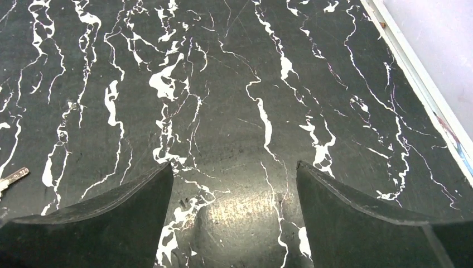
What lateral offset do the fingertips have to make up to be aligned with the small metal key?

left 18.2 cm

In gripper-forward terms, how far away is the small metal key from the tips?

around 3.1 cm

